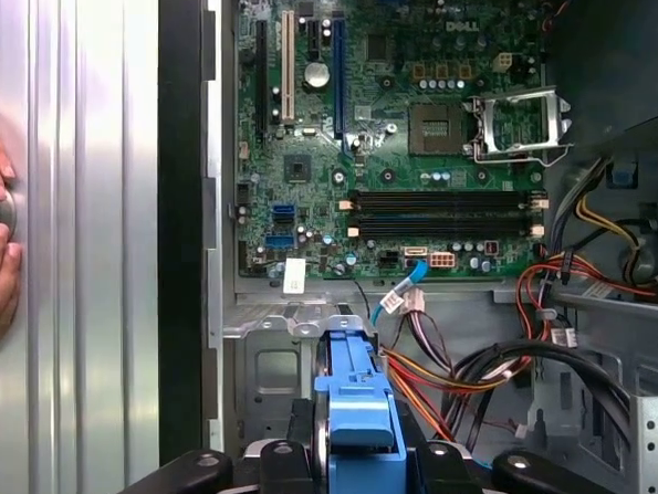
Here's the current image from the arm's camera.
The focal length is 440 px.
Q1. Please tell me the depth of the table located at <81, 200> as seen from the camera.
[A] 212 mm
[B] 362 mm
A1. [B]

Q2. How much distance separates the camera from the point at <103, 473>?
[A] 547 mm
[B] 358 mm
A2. [B]

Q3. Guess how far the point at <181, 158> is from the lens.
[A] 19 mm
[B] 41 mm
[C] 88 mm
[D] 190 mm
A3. [D]

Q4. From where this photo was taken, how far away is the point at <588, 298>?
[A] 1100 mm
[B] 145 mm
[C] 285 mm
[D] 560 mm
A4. [C]

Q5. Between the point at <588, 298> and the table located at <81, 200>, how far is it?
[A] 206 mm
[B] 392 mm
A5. [B]

